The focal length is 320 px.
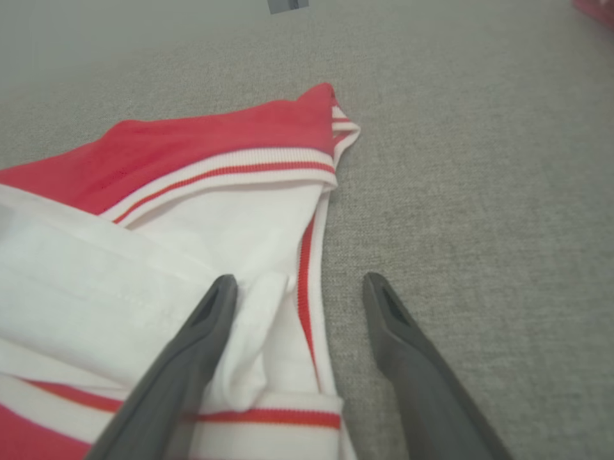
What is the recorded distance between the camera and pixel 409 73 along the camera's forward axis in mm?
162

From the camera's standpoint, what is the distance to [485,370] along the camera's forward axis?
7.8 cm

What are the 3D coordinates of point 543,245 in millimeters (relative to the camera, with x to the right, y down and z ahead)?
(70, 5, 95)

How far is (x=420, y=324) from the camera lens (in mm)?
87

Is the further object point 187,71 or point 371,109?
point 187,71

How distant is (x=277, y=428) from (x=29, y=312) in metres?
0.092

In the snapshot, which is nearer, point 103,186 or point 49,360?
point 49,360

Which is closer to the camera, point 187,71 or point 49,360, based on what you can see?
point 49,360

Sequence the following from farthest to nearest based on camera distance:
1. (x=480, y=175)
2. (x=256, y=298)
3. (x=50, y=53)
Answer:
(x=50, y=53), (x=480, y=175), (x=256, y=298)

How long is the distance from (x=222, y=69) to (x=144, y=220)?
0.433 ft

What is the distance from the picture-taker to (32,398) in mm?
89

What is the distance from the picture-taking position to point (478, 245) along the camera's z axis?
9.8cm

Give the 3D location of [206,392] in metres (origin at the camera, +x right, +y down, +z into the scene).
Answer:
(-0.026, 0.042, 0.077)

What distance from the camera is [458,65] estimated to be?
0.159 metres

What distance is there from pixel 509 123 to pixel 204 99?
152 mm

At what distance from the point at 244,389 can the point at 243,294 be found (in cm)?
2.9

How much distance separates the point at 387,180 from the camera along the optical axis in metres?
0.120

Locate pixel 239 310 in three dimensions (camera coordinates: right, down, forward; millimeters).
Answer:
(-20, 24, 92)

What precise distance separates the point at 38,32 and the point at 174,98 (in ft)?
2.097

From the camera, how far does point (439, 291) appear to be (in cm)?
9.2

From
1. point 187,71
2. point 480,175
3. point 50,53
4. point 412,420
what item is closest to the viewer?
point 412,420

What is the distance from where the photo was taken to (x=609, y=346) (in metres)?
0.076

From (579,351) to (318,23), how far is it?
238mm
